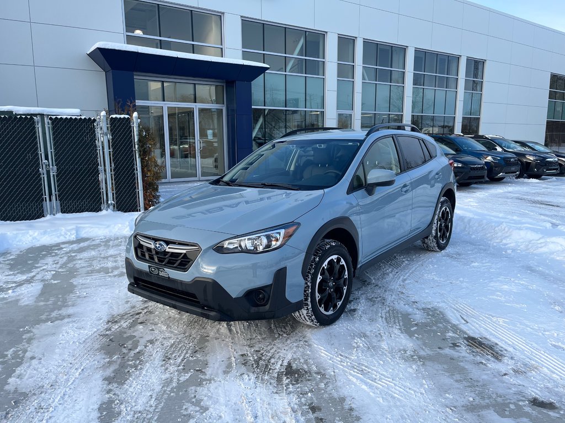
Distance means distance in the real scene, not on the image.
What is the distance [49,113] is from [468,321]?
26.8ft

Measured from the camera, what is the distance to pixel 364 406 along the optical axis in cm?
265

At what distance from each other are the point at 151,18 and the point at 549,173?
15.5 metres

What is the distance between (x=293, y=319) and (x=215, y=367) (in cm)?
101

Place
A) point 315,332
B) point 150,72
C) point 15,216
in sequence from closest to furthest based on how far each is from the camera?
point 315,332, point 15,216, point 150,72

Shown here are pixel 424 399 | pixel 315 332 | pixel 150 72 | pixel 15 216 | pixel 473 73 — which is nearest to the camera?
pixel 424 399

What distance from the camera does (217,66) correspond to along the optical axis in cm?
1305

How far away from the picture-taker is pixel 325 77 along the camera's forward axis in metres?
17.0

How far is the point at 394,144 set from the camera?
5.04 meters

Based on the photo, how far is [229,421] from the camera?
2.51m

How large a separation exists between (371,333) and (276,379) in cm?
106

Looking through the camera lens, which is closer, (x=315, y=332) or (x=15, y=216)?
(x=315, y=332)

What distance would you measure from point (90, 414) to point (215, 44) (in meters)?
13.7

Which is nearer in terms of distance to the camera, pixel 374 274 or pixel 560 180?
pixel 374 274

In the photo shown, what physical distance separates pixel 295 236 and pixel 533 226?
5667 mm

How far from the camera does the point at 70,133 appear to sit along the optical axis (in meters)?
8.30

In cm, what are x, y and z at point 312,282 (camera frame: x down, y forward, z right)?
(59, 338, 25)

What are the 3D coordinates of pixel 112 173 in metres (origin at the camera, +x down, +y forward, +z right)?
(-0.79, 8.60, -3.57)

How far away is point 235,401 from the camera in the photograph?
106 inches

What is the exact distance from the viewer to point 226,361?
3.18 meters

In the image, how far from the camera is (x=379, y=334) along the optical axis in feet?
11.8

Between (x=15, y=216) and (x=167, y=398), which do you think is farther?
(x=15, y=216)

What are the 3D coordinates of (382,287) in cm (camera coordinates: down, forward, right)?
(87, 468, 114)
